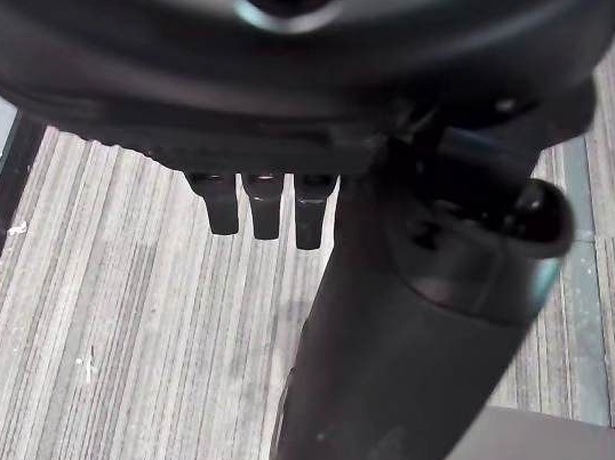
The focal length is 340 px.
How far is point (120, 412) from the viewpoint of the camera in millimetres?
527

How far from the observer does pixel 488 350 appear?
6.8 cm

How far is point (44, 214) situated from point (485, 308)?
75.3cm

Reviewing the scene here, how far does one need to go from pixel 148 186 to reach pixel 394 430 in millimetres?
665

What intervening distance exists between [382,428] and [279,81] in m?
0.083

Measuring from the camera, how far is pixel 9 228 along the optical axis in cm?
58.7

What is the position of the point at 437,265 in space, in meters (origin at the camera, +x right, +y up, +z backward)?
(0.024, -0.007, -0.064)

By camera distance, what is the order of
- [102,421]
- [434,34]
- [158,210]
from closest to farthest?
[434,34] → [102,421] → [158,210]

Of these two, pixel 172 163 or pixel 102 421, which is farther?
pixel 102 421

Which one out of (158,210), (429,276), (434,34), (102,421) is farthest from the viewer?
(158,210)

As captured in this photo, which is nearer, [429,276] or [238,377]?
[429,276]

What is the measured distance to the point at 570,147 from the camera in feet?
2.547

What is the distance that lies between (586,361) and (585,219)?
0.292 meters

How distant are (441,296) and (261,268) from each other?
1.861ft

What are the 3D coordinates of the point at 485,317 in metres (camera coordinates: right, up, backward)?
(0.034, -0.017, -0.065)

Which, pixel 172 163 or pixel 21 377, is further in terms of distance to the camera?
pixel 21 377

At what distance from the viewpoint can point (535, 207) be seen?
63mm

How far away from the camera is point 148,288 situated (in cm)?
59.1

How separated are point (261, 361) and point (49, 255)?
0.414 metres

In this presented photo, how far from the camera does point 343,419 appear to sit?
0.087 m

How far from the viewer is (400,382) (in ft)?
0.251

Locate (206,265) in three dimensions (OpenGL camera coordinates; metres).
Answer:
(-0.182, -0.064, -0.612)

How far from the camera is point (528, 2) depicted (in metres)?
0.043
